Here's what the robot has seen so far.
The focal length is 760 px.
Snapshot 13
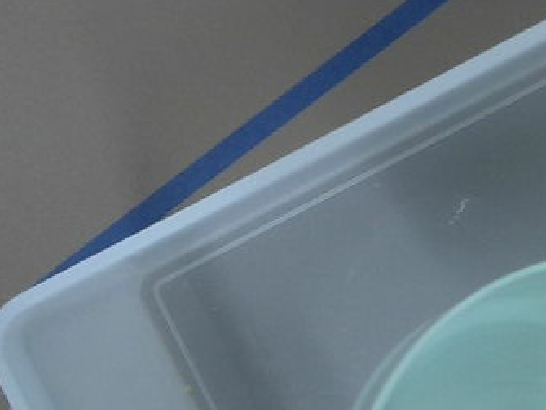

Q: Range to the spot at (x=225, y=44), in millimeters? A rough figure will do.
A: 300mm.
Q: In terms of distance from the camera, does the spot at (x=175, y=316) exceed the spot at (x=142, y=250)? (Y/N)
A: Y.
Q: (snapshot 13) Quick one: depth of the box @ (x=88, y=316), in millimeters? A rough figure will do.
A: 311mm.
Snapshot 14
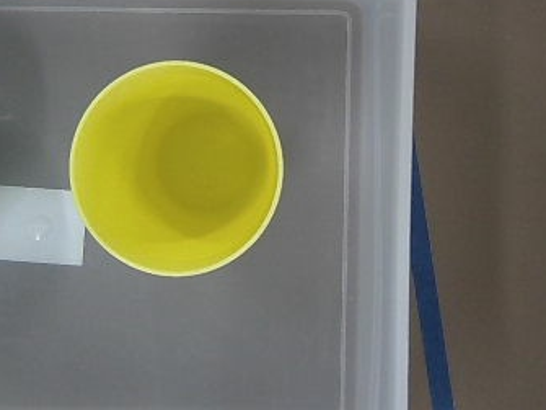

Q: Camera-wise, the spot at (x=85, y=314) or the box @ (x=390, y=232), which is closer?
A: The box @ (x=390, y=232).
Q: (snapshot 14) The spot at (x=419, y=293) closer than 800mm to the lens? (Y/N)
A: Y.
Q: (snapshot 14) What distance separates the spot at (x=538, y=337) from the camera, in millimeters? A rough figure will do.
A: 352mm.
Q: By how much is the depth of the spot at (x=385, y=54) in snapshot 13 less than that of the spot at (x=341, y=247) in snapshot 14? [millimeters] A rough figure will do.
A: 60mm.
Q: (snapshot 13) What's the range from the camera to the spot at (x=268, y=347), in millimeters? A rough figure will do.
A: 303mm.
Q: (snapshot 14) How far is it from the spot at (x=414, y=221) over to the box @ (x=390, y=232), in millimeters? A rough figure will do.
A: 83mm.
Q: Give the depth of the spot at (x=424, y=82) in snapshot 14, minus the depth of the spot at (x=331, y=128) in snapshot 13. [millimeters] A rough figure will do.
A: 49mm.
